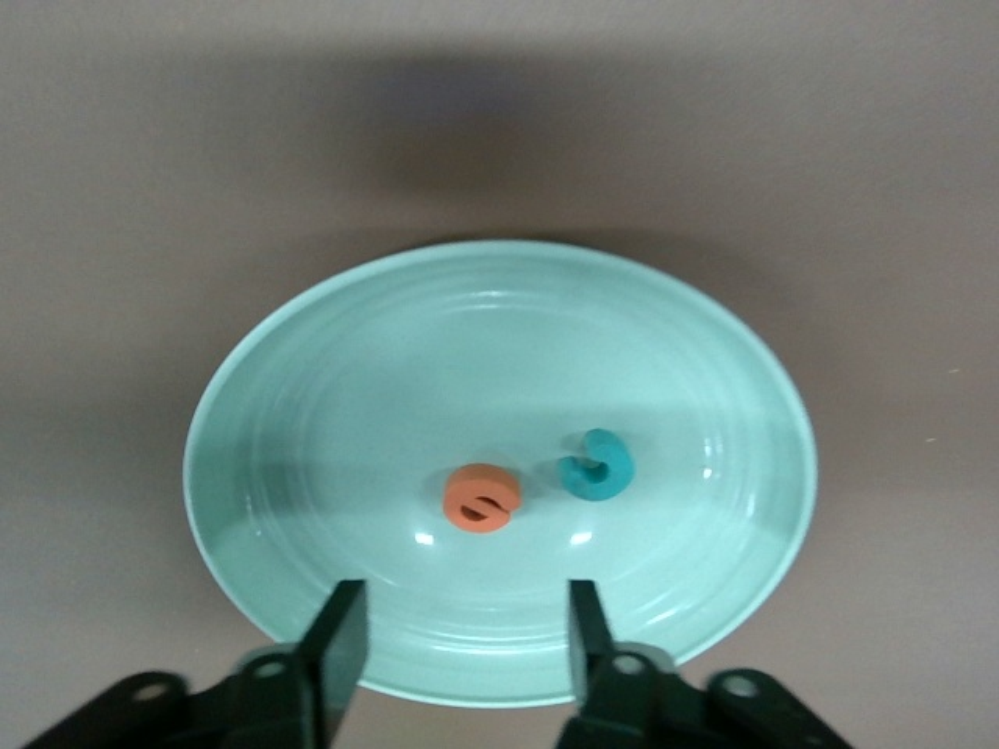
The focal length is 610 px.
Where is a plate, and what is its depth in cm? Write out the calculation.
Location: (425, 362)
Edge pixels: (184, 473), (815, 473)
Size in the image = 815 − 184 = 631 px
Real size ≈ 18.9 cm
Distance from the camera = focal length × real size / size in the image = 610 × 18.9 / 631 = 18.3 cm
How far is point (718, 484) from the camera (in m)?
0.205
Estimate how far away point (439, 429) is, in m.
0.195
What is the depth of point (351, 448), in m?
0.198
